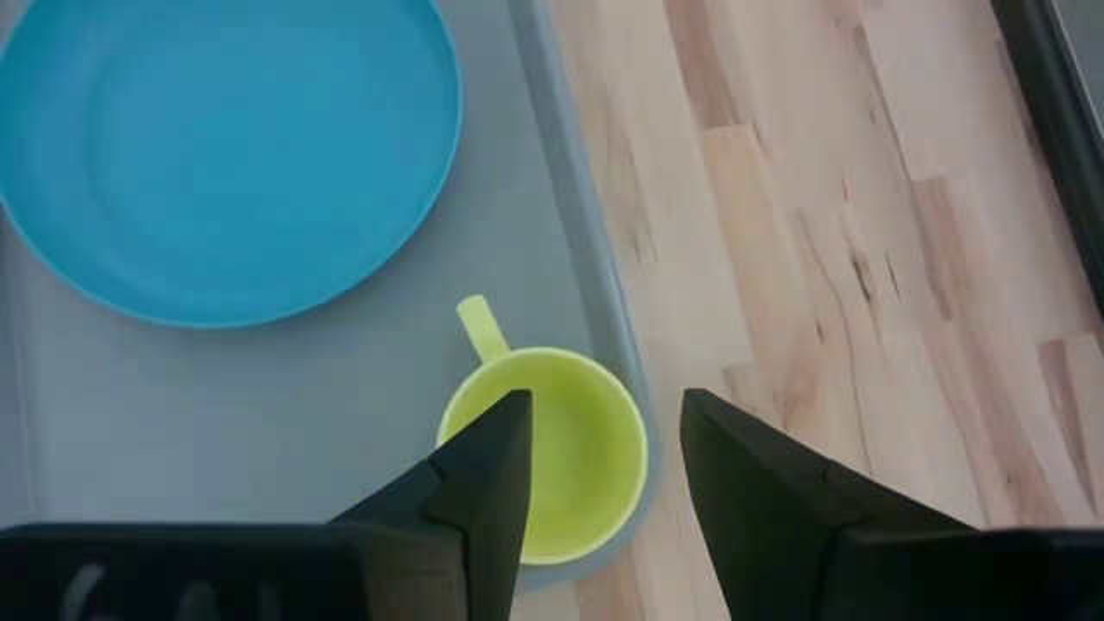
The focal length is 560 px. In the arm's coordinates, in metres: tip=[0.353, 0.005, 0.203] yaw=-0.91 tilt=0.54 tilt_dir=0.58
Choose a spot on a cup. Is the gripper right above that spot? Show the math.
Cup: at (589, 423)
Where the gripper would land: (556, 411)
Error right in the picture ≈ 0.017 m
Error up in the picture ≈ -0.006 m
Picture right, in the arm's axes = (cos(yaw), sin(yaw)) = (cos(-0.91), sin(-0.91)) = (0.614, -0.790)
Picture up, in the arm's axes = (-sin(yaw), cos(yaw)) = (0.790, 0.614)
Move = error right × picture right + error up × picture up = 0.017 × (0.614, -0.790) + (-0.006) × (0.790, 0.614) = (0.006, -0.017) m
Goal = tip + move = (0.353, 0.005) + (0.006, -0.017) = (0.359, -0.012) m
Distance to move = √(0.006² + (-0.017)²) = 0.018 m
Lined up (within 0.02 m)? 0.018 < 0.02, so yes
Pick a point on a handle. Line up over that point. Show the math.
Handle: at (473, 309)
Where the gripper would land: (556, 411)
Error right in the picture ≈ -0.040 m
Error up in the picture ≈ 0.045 m
Picture right, in the arm's axes = (cos(yaw), sin(yaw)) = (cos(-0.91), sin(-0.91)) = (0.614, -0.790)
Picture up, in the arm's axes = (-sin(yaw), cos(yaw)) = (0.790, 0.614)
Move = error right × picture right + error up × picture up = -0.040 × (0.614, -0.790) + 0.045 × (0.790, 0.614) = (0.011, 0.059) m
Goal = tip + move = (0.353, 0.005) + (0.011, 0.059) = (0.364, 0.064) m
Distance to move = √(0.011² + 0.059²) = 0.060 m
Lined up before moving (within 0.02 m)? 0.060 ≥ 0.02, so no
